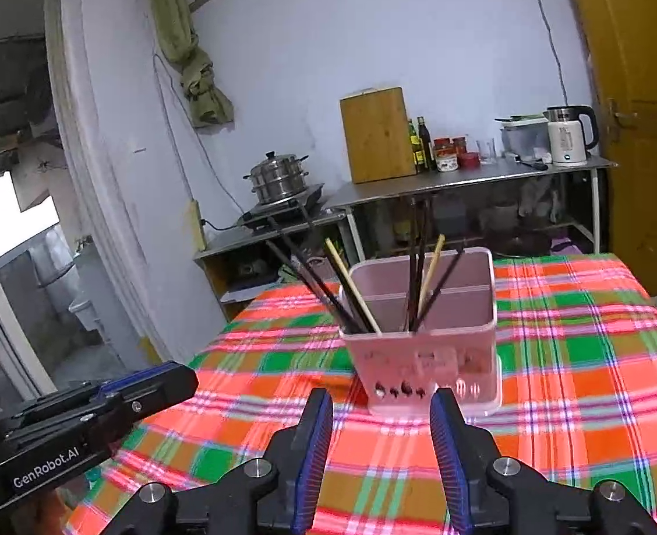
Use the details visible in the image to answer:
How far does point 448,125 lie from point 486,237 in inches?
22.70

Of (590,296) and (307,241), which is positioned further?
(307,241)

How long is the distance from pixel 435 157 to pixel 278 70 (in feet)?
3.044

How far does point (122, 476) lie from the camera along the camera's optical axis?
36.9 centimetres

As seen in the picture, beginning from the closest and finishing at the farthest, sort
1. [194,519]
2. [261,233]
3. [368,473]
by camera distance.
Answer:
[194,519]
[368,473]
[261,233]

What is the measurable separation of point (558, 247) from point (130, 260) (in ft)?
5.704

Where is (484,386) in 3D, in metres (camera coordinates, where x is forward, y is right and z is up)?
(0.306, 0.148, -0.112)

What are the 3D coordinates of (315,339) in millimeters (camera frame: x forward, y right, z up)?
(534, -21, -108)

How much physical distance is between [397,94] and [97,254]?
1.748 meters

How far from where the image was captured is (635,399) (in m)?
0.236

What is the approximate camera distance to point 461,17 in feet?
4.417

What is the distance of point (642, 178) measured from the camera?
1076mm

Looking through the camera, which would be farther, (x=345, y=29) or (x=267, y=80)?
(x=267, y=80)

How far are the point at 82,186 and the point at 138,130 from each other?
33.2 cm

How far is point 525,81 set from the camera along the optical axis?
138.4 cm

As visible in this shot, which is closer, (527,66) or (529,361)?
(529,361)

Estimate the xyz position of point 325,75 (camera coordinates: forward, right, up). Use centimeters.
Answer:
(163.7, -4.2, 97.3)

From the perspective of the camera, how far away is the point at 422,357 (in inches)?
12.25

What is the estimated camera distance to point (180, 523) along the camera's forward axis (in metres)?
0.061

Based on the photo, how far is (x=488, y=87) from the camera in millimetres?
1453

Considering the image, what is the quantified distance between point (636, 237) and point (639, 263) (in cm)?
14.3

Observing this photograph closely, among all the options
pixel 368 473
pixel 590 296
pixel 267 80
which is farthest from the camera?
pixel 267 80

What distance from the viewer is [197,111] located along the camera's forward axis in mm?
1700
